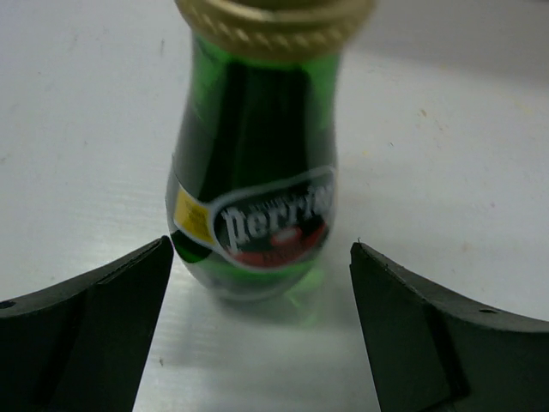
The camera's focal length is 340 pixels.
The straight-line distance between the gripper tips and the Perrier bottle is 7.0 cm.
